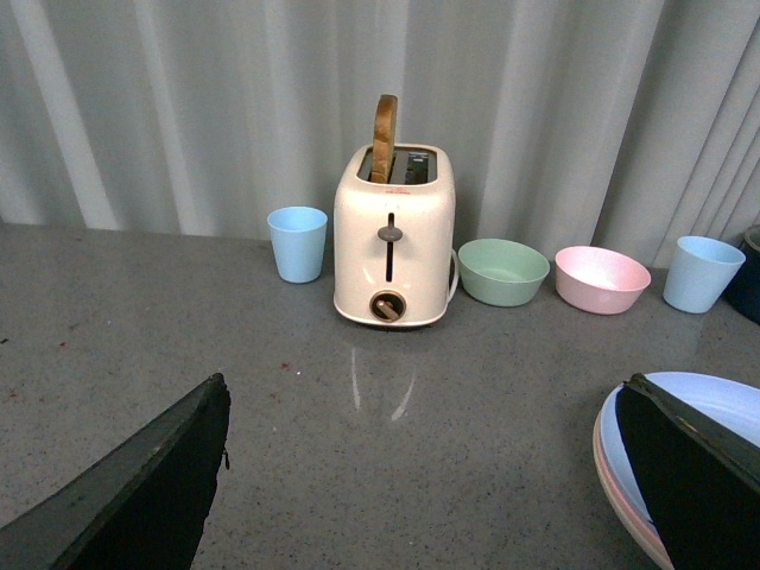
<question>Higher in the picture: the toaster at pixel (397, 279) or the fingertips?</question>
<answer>In the picture, the toaster at pixel (397, 279) appears higher than the fingertips.</answer>
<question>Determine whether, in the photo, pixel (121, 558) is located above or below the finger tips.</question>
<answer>Pixel (121, 558) appears below the finger tips in the photo.</answer>
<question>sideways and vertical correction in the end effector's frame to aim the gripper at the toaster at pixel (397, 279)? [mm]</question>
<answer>Go 11 mm to the right and 171 mm down.</answer>
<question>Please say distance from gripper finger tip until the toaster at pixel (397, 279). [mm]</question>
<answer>About 403 mm straight-line.</answer>
